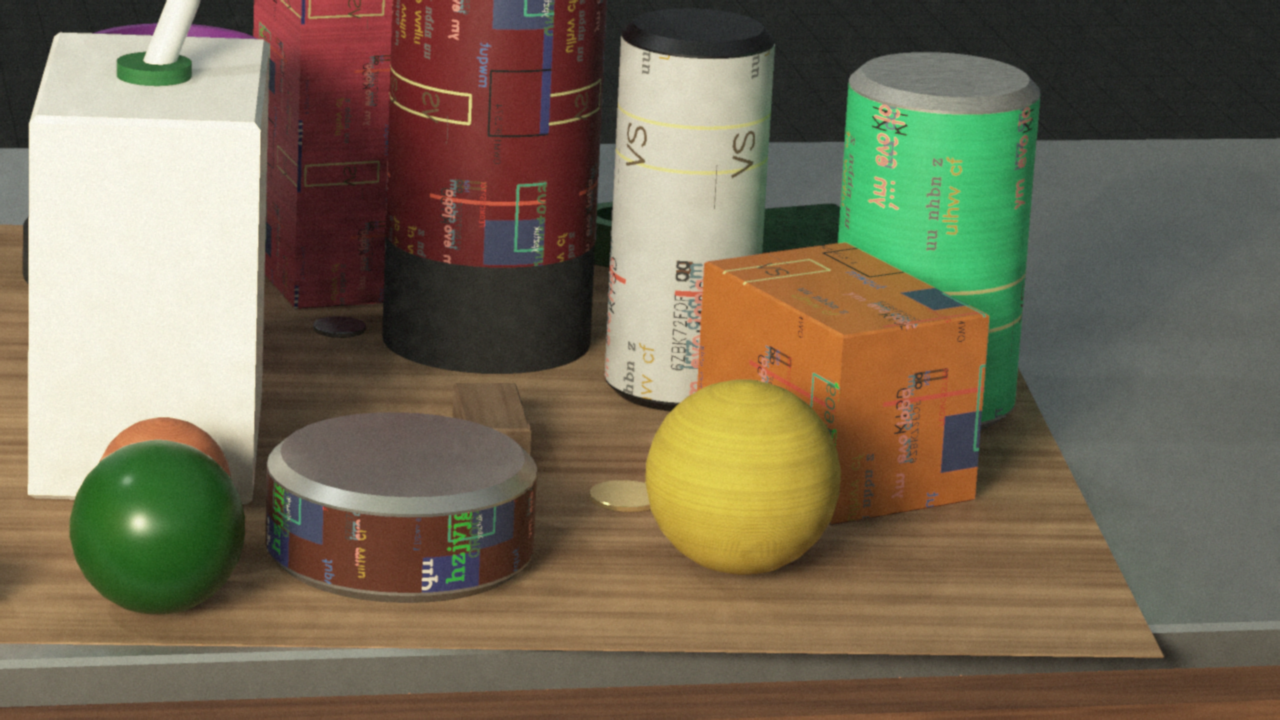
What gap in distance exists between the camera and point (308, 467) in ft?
4.481

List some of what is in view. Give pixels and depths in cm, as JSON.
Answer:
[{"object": "box", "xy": [857, 367], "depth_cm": 142.3}]

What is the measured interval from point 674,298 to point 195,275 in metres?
0.193

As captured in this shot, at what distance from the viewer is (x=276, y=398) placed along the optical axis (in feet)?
5.015

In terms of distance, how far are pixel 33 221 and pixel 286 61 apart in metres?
0.233

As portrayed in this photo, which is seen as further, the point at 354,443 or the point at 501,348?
the point at 501,348

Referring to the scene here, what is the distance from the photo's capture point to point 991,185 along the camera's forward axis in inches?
58.91

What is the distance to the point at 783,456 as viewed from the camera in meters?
1.360

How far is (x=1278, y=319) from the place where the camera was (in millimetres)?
1670

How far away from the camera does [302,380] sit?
1.548m

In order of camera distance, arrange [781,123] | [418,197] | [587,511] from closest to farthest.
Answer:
1. [587,511]
2. [418,197]
3. [781,123]

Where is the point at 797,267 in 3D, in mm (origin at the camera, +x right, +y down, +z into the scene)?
(53, -31, 1483)

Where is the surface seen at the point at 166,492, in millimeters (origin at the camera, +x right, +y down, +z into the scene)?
(-141, 40, 1311)

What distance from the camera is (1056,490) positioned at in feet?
4.855

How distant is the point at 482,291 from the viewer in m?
1.554

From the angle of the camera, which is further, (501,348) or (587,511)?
(501,348)

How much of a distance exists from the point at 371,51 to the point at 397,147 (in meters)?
0.056

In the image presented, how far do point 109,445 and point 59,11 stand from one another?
335.8 centimetres
